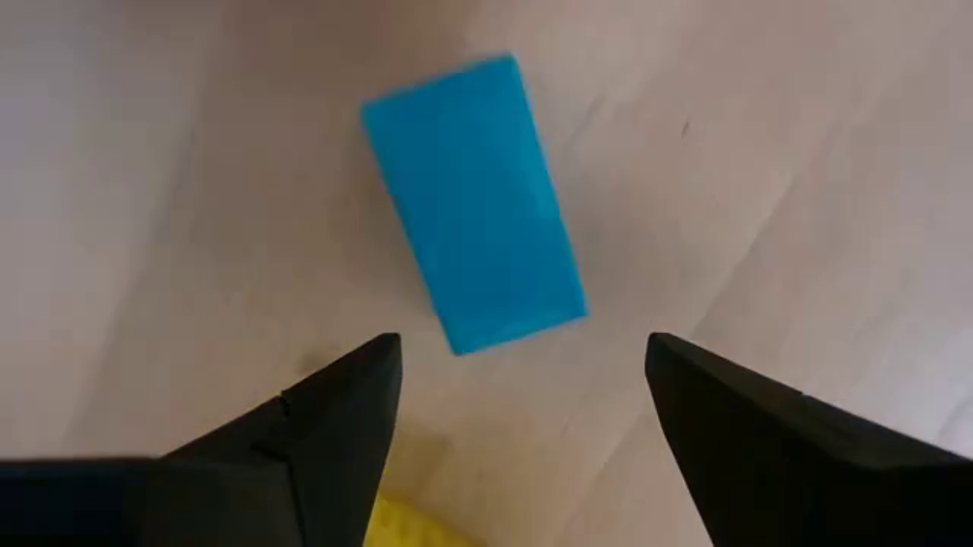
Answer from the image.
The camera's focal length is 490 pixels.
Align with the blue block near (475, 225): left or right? Left, judging by the image.
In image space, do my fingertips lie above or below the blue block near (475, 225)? In the picture, the fingertips are below the blue block near (475, 225).
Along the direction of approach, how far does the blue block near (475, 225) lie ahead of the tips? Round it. I'd say 1 centimetre.
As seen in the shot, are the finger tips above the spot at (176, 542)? Yes.
